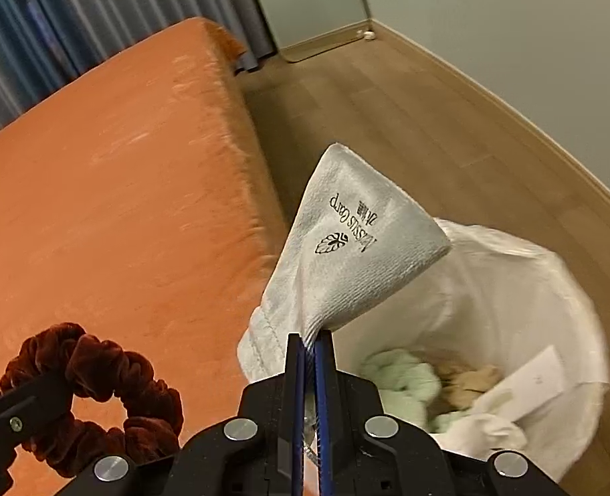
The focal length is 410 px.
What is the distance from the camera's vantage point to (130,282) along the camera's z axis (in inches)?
18.97

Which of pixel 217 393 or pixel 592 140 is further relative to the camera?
pixel 592 140

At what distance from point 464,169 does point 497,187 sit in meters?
0.119

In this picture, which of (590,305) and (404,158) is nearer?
(590,305)

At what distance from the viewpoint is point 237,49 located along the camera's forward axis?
143.7cm

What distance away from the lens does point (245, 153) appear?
0.666 meters

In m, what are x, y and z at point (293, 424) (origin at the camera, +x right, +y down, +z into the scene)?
(-0.003, 0.041, 0.090)

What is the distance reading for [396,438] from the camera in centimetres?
7.9

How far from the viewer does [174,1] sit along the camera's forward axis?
5.370 ft

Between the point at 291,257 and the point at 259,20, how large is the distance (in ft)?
6.587

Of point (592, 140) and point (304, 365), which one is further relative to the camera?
point (592, 140)

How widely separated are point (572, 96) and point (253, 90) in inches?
54.49

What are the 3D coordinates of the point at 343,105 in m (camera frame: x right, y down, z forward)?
(0.146, -0.543, 1.517)

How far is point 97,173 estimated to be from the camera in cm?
70.7

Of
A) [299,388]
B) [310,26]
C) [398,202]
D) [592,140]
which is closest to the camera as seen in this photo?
[299,388]

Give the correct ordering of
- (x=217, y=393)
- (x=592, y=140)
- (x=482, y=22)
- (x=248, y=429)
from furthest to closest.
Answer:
(x=482, y=22), (x=592, y=140), (x=217, y=393), (x=248, y=429)

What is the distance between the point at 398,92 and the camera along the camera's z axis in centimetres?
146.9

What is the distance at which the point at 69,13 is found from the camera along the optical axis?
4.866 ft

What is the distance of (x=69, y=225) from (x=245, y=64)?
153.6 cm

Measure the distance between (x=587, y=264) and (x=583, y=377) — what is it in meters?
0.731

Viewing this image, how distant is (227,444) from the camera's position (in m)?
0.078

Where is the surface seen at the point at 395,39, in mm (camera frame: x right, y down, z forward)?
(408, -944, 1681)

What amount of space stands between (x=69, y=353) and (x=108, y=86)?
114.9 cm
